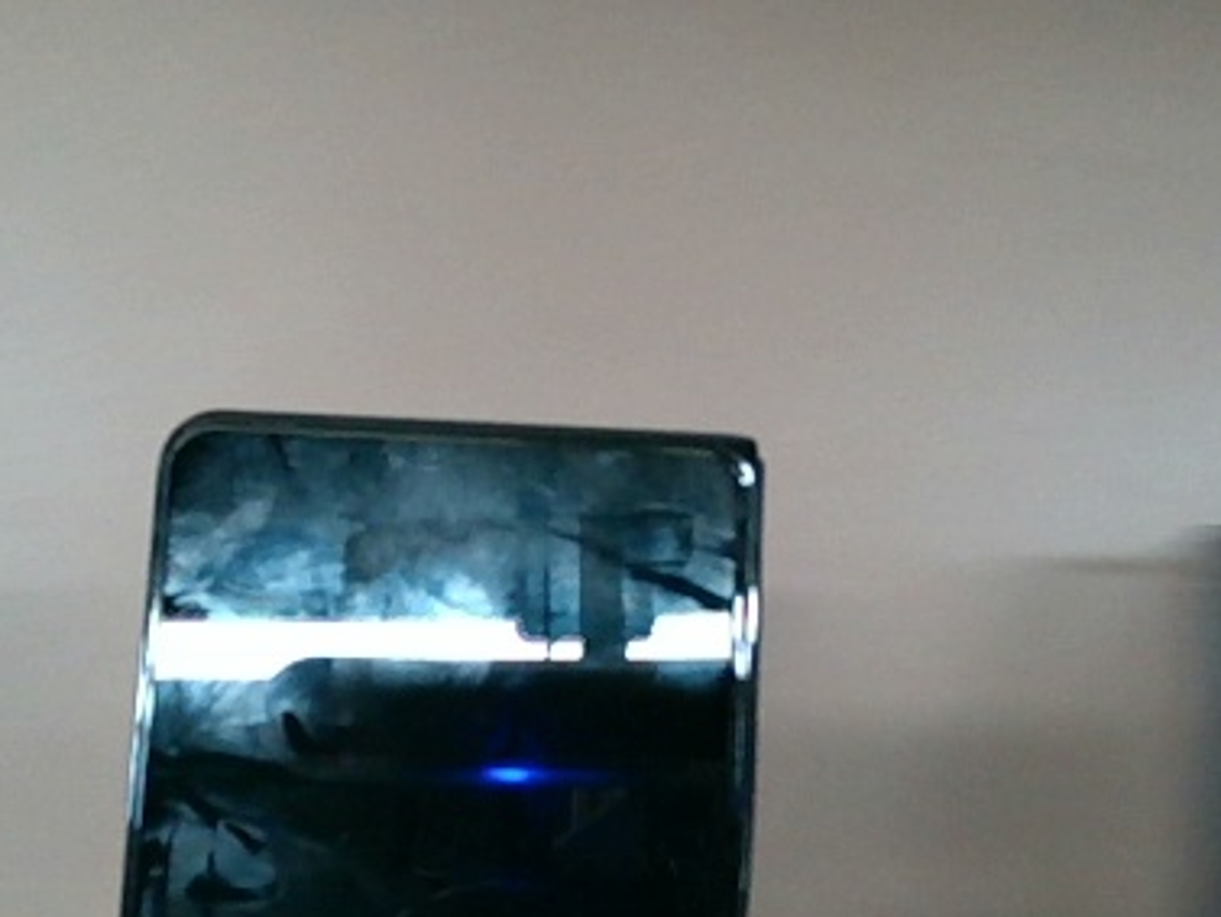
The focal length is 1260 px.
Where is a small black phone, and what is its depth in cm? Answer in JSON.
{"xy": [435, 879], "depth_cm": 14.6}
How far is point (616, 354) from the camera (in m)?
0.297
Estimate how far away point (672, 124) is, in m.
0.300
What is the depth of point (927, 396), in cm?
30.9
